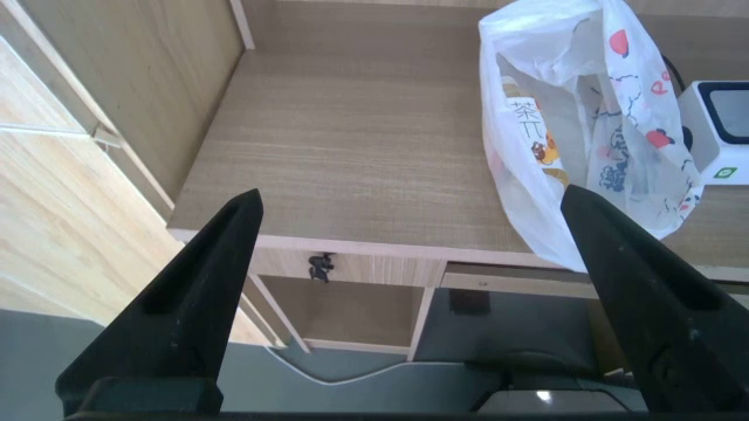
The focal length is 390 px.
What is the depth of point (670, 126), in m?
0.424
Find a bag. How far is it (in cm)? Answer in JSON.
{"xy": [609, 139], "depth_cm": 48.0}
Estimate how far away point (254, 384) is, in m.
1.002
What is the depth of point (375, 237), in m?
0.417
